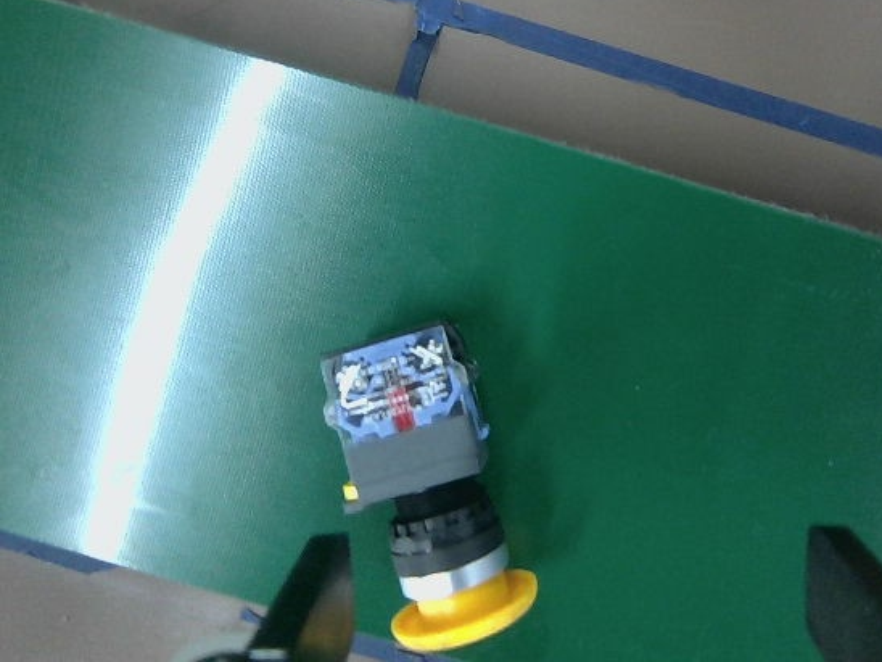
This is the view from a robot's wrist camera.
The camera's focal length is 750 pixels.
[request] If the yellow button at (424, 487) and the green belt at (725, 372) exchange spots in this image, where does the green belt at (725, 372) sit relative to the yellow button at (424, 487), right or left?
[reply] left
[request] If things can only be pushed rightward in the camera's view, which of the yellow button at (424, 487) or the green belt at (725, 372) should be pushed to widen the gap between them?
[reply] the green belt
